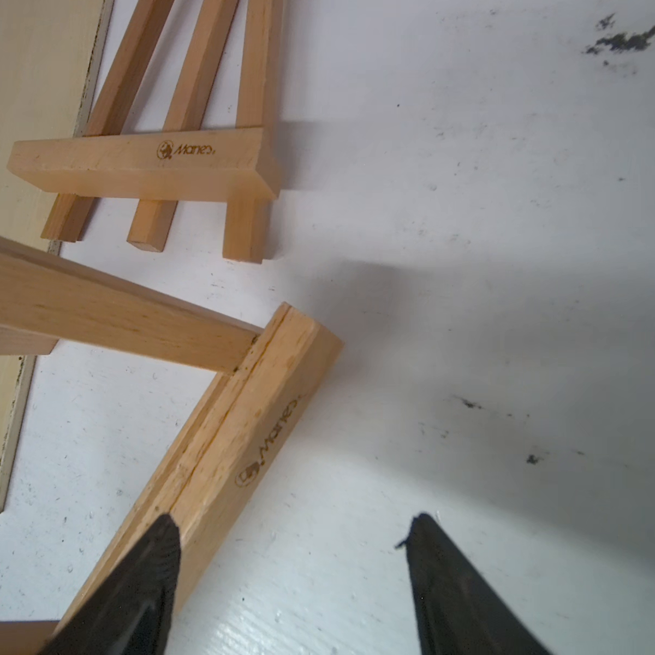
The three-part move needed to put the fingertips on the easel @ 177,165 is 2.3 inches to the left, 2.8 inches up and 5.3 inches forward.
